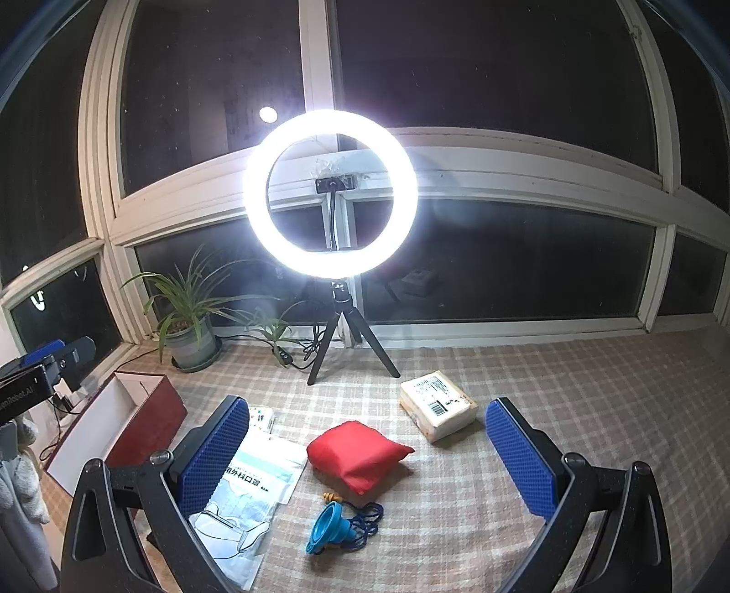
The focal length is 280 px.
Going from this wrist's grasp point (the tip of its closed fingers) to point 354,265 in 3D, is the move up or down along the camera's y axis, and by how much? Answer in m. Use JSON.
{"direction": "up", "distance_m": 0.115}

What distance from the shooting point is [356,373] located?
0.557m

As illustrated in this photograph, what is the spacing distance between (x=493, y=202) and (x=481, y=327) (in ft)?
0.941

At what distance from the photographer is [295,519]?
294 millimetres

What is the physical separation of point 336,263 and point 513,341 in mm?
444

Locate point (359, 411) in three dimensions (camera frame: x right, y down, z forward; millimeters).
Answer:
(-10, 162, 467)

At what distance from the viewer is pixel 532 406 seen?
42.1 centimetres

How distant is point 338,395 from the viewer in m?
0.505

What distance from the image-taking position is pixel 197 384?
21.52 inches

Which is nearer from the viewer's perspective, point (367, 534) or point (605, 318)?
point (367, 534)

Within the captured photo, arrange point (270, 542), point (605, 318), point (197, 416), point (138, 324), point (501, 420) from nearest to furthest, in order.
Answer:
point (501, 420) → point (270, 542) → point (197, 416) → point (605, 318) → point (138, 324)

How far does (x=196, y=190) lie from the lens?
0.488 metres

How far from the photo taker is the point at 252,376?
566 millimetres

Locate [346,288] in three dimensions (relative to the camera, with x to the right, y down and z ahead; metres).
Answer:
(-0.032, -0.048, 0.473)

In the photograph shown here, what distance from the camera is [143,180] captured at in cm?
50.3

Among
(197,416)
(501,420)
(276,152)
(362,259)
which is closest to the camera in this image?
(501,420)

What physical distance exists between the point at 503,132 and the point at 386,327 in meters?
0.504

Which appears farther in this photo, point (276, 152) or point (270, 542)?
point (276, 152)

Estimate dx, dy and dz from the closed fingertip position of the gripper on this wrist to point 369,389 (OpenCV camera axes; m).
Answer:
(0.006, 0.098, 0.385)

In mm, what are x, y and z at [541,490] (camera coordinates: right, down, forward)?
(53, 52, 60)

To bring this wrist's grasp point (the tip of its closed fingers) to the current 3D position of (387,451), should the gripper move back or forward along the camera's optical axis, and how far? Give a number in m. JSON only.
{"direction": "forward", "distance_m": 0.211}

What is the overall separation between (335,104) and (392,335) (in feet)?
1.660

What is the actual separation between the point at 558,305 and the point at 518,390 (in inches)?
11.22

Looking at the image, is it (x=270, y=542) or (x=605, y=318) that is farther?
(x=605, y=318)

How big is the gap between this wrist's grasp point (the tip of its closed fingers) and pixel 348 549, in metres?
0.274

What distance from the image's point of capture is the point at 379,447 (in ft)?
1.144

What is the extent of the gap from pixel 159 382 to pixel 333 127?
1.641ft
